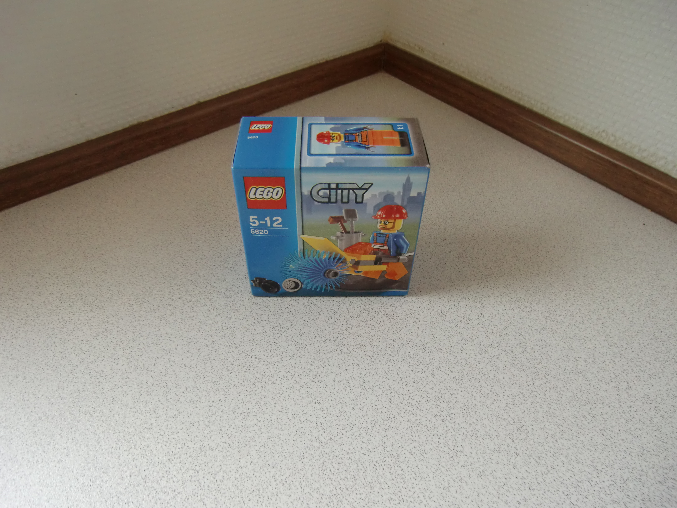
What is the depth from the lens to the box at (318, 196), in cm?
26.5
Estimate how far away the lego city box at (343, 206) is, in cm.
26.5
